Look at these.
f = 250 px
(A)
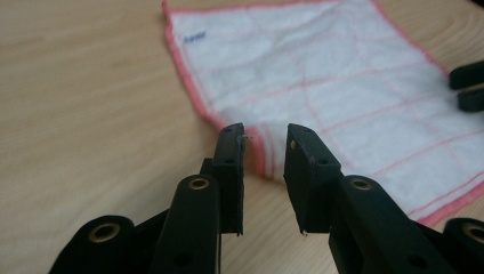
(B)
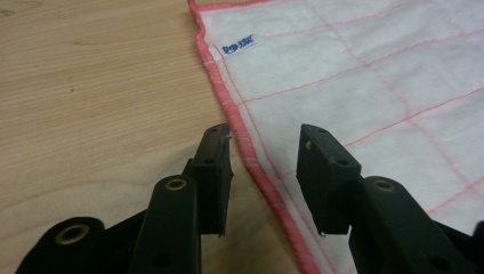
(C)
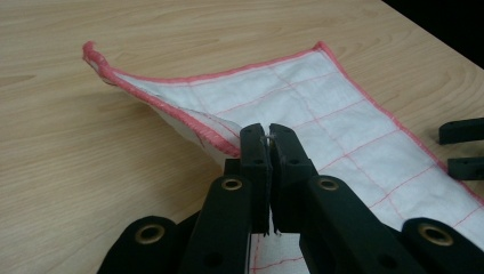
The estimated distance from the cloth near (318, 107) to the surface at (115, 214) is 7.9 inches.
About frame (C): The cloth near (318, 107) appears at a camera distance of 9.8 inches.
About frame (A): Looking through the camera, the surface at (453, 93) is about 10.0 inches away.
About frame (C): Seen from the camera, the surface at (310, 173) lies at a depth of 3.1 inches.
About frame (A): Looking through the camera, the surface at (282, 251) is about 5.6 inches away.
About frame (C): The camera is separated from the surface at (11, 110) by 7.0 inches.
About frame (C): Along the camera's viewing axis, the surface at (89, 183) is 6.3 inches out.
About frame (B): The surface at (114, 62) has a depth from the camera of 5.9 inches.
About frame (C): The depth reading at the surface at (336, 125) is 9.4 inches.
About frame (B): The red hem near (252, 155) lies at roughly 4.9 inches from the camera.
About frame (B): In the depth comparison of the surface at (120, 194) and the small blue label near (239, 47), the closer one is the surface at (120, 194).
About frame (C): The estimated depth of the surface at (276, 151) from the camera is 3.5 inches.
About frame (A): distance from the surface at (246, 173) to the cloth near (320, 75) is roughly 5.1 inches
